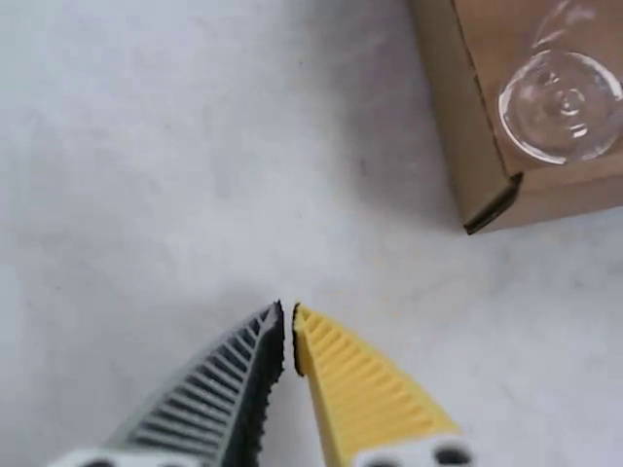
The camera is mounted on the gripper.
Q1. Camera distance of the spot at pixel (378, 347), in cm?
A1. 15.3 cm.

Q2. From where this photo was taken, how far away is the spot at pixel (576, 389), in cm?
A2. 14.6 cm.

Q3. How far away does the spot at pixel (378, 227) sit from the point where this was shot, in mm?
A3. 161 mm.

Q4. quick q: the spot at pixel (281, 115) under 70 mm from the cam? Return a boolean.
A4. False

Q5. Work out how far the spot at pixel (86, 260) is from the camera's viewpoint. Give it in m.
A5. 0.169 m.

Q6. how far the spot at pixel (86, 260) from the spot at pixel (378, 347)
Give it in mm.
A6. 114 mm.

